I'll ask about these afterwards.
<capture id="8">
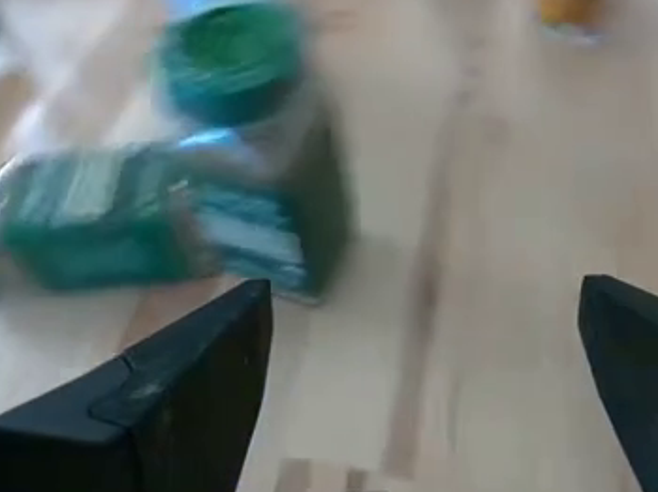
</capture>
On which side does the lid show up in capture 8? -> Left
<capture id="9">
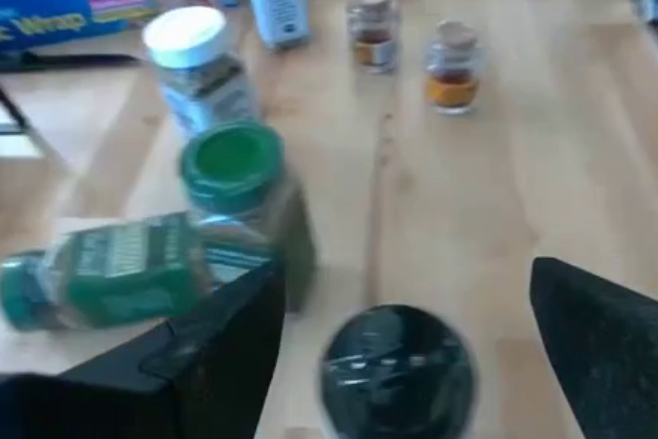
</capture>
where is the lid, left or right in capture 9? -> Left
